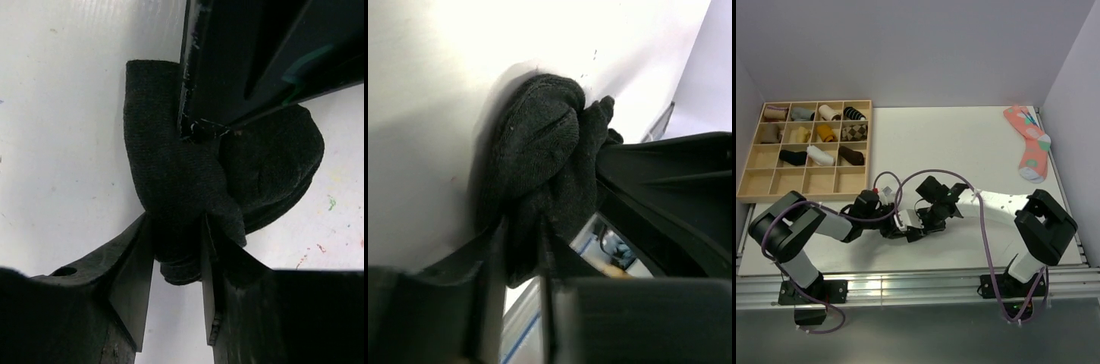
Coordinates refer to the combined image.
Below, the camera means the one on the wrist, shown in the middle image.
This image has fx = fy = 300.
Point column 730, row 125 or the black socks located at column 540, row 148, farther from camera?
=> Point column 730, row 125
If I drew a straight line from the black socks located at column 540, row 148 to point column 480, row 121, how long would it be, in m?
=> 0.031 m
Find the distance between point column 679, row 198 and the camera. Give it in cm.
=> 14.4 cm
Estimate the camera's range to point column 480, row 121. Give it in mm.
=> 109 mm
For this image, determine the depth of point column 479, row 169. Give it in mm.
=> 121 mm
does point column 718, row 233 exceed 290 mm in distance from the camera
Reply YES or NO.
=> NO
